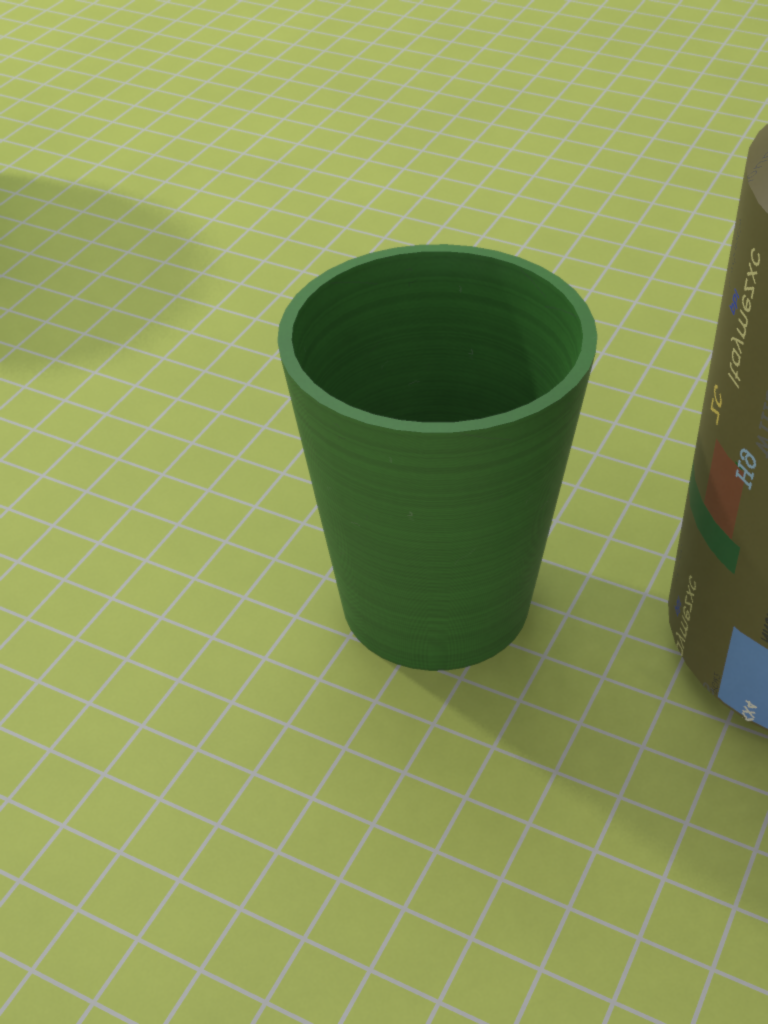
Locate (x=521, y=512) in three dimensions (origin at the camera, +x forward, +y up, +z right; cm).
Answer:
(28.7, 0.0, 2.9)

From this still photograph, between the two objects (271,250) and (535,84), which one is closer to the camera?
(271,250)

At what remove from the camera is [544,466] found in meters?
0.28

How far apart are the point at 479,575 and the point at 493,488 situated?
29mm

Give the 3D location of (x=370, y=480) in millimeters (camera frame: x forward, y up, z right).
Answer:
(275, 6, -3)

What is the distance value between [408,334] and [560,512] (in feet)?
0.24

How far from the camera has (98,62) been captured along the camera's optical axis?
571 mm

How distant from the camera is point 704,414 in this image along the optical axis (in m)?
0.28

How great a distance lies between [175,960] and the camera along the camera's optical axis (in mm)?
270

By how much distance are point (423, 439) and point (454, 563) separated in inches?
1.58

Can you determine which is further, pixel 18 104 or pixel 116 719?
pixel 18 104

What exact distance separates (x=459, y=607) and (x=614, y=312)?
16.2 cm

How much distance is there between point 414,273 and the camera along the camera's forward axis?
1.014 feet

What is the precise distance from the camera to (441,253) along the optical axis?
12.06 inches

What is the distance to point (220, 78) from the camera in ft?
1.83

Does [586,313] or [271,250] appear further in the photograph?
[271,250]

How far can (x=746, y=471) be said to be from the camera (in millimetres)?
266
